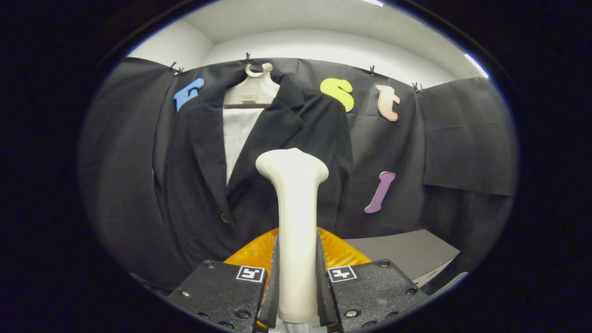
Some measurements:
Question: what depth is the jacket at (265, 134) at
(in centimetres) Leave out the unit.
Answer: 23.6

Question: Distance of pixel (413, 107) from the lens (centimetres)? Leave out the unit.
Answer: 70.8

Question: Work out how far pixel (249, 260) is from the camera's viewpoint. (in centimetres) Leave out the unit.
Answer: 8.1

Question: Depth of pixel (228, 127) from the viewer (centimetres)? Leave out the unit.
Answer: 25.0

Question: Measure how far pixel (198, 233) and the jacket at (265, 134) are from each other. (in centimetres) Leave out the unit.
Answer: 26.3

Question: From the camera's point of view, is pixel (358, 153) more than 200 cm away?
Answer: nope

